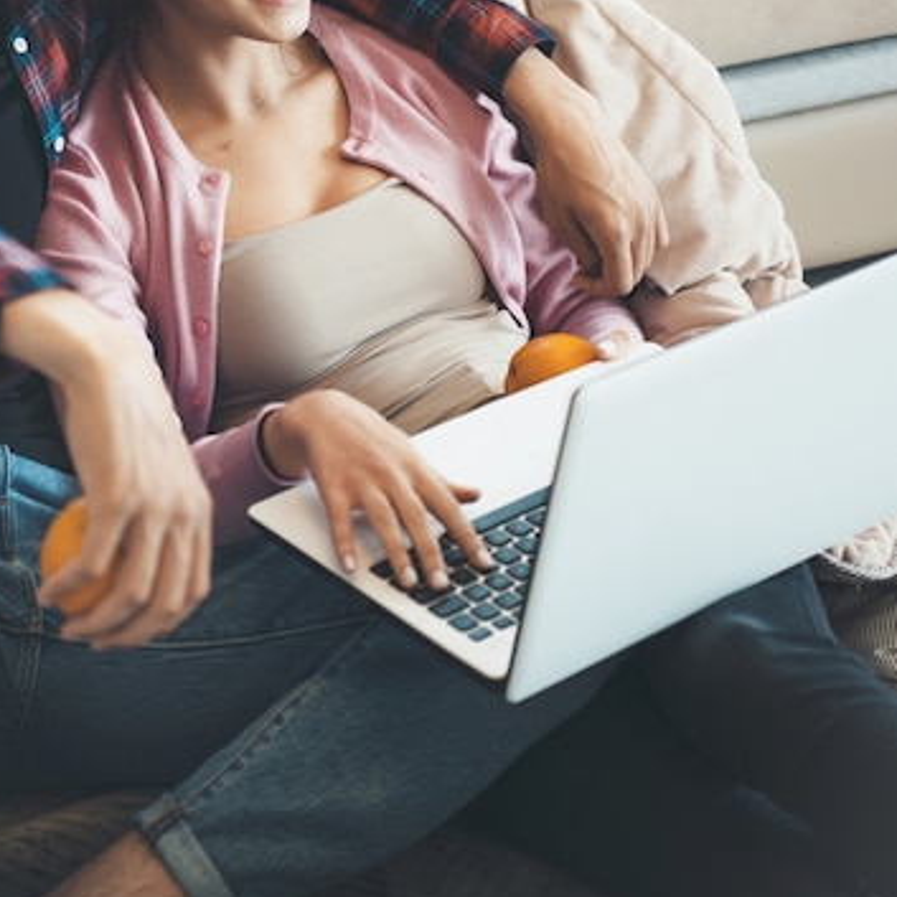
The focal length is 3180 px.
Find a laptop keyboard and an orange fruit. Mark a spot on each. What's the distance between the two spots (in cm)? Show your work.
Laptop keyboard: pixel (476, 585), depth ≈ 220.9 cm
Orange fruit: pixel (67, 550), depth ≈ 201.9 cm
Difference across the image ≈ 26.9 cm
Depth difference = 220.9 − 201.9 = 19.0 cm
Distance = √(difference across the image² + depth difference²) = √(26.9² + 19.0²) = 32.9 cm
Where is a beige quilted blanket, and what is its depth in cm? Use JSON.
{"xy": [593, 49], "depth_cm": 274.3}
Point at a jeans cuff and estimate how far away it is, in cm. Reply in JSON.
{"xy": [194, 870], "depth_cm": 234.3}
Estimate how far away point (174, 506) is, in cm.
201.1
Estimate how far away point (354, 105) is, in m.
2.618
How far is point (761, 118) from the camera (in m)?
3.258
